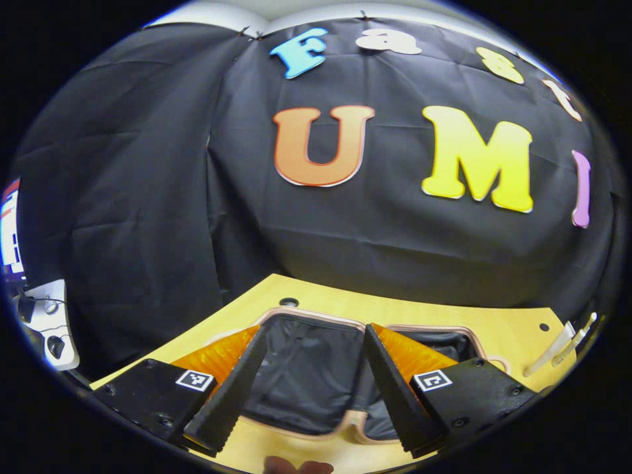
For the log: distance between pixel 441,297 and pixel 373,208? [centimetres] 34.1
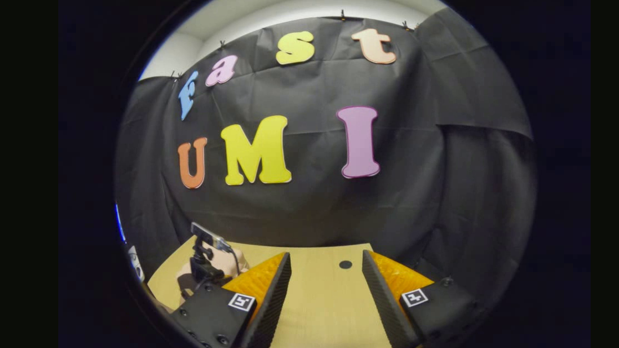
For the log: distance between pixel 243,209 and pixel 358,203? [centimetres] 55.4
